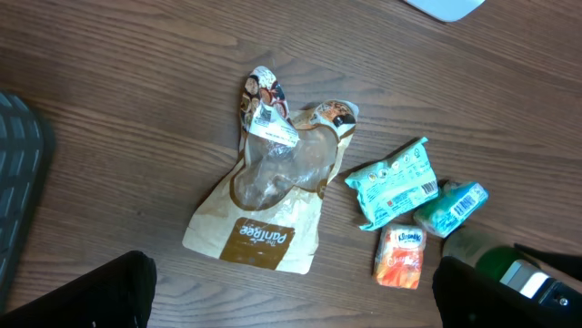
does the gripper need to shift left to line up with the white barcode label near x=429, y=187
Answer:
no
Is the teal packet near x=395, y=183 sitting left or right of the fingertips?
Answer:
right
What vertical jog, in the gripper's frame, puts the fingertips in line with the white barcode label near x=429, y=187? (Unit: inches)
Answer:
down by 4.4 inches
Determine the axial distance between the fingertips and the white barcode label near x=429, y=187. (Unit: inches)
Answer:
9.6 inches
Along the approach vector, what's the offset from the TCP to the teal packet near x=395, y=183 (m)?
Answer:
0.236 meters
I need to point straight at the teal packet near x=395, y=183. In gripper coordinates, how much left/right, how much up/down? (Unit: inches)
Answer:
right by 4.8 inches, then down by 4.0 inches
